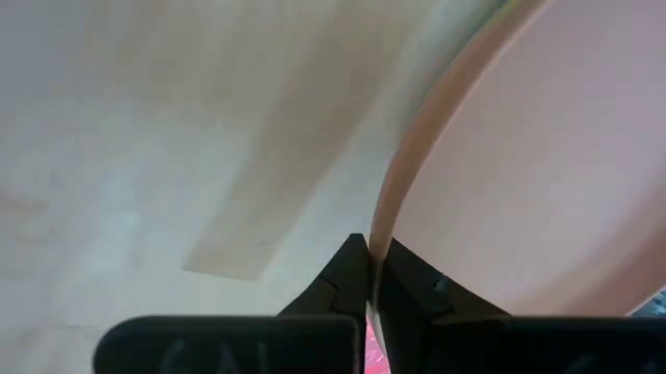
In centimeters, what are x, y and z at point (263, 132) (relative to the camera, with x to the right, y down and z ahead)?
(-3.5, -2.9, 16.8)

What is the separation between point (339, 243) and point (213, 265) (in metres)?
0.08

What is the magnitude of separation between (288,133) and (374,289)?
0.11 m

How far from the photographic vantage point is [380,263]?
88mm

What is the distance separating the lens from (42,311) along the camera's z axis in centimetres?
15.8

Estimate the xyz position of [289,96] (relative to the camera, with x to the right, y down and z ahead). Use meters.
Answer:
(-0.022, -0.046, 0.166)

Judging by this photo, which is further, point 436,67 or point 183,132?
point 436,67

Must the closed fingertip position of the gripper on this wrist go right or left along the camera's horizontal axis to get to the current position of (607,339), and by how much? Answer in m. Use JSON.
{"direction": "right", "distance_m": 0.018}

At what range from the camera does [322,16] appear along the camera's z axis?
0.15m

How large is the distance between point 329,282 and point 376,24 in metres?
0.14

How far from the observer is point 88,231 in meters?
0.15

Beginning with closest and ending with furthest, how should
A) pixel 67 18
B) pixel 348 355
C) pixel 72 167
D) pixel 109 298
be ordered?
pixel 348 355 < pixel 67 18 < pixel 72 167 < pixel 109 298

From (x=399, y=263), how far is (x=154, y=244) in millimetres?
138

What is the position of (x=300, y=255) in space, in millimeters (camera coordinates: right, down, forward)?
(-22, 43, 220)

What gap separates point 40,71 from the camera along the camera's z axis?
0.12 meters

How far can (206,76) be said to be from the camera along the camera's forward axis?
0.472 ft

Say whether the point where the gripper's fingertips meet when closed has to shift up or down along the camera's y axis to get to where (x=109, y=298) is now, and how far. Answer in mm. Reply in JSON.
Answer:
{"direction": "down", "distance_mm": 37}

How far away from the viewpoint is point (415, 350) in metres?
0.06

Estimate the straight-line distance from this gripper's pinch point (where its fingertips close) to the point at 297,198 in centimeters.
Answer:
9.5

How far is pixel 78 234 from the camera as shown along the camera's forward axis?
15.0 centimetres

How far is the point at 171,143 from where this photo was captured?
15.0 centimetres

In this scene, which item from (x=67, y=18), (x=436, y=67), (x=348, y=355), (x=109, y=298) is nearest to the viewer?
(x=348, y=355)

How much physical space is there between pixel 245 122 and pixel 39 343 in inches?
5.86

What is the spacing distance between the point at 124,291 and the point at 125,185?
6.2cm

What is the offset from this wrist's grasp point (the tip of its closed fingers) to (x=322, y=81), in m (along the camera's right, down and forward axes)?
(-0.017, -0.073, 0.061)

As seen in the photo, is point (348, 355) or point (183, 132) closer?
point (348, 355)

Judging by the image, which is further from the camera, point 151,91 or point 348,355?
point 151,91
